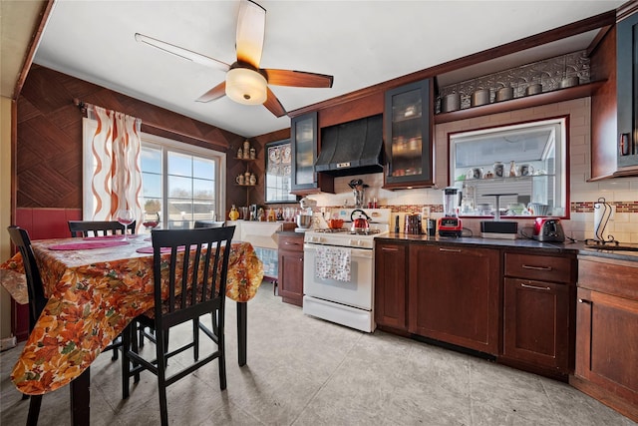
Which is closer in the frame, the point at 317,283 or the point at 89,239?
the point at 89,239

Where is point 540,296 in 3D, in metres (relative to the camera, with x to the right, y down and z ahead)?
(1.54, 0.58, 1.66)

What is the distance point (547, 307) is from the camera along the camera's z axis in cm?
164

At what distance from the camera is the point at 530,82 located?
84.2 inches

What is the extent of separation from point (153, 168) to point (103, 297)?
2.69 m

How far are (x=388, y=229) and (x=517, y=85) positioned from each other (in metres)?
1.81

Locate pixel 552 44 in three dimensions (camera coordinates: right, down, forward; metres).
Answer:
(1.88, -1.36, 1.93)

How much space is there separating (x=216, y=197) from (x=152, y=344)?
244cm

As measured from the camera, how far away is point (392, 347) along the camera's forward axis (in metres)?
2.06

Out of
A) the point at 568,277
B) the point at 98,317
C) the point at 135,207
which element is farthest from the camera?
the point at 135,207

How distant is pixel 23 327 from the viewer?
2086 mm

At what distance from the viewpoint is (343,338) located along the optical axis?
2.21 metres

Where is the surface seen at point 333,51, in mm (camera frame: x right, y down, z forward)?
(127, -1416, 2100)

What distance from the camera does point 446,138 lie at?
2.58 m

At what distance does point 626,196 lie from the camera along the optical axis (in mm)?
1860

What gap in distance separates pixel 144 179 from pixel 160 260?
2512 millimetres

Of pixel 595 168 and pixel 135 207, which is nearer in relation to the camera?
pixel 595 168

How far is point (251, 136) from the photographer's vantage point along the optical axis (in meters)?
4.37

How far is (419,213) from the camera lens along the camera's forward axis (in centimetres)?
273

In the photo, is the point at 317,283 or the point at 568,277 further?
the point at 317,283

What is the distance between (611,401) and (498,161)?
1.89m

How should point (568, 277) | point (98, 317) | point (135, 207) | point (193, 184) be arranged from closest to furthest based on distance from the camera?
1. point (98, 317)
2. point (568, 277)
3. point (135, 207)
4. point (193, 184)

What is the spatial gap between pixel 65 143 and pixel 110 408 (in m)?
2.48
